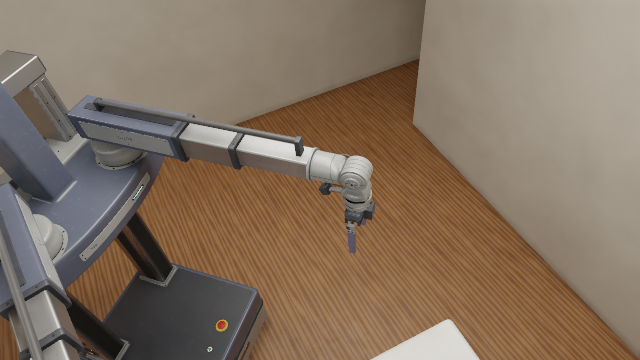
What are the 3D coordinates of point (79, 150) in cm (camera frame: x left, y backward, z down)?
(68.3, -124.8, -8.4)

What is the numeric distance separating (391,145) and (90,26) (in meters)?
1.735

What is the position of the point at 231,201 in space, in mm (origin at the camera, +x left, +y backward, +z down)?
(501, -2488, 122)

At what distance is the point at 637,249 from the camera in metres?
1.590

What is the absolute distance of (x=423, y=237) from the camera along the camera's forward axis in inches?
87.91

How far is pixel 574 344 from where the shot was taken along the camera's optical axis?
6.011ft

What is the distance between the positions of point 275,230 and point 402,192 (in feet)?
2.393

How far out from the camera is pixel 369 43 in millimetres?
2963

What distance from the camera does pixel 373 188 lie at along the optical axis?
8.106 feet

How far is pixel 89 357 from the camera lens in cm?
168.0

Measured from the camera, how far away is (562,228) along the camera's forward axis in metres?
1.905

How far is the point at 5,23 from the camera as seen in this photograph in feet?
6.509

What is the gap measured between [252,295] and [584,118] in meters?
1.435

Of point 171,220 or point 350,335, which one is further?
point 171,220

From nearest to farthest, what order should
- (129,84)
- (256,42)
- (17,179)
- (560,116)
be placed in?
(17,179)
(560,116)
(129,84)
(256,42)

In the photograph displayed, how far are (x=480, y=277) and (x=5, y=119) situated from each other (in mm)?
1910

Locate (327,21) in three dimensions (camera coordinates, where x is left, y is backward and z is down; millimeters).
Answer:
(-46, -2706, -977)

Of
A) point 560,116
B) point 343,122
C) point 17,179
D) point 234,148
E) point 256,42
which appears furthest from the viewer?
point 343,122

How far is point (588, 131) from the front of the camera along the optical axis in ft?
5.228

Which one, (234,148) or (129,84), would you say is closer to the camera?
(234,148)

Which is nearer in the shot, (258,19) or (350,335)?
(350,335)

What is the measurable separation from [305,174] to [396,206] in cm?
147.1

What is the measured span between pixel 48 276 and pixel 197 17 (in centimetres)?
185.6
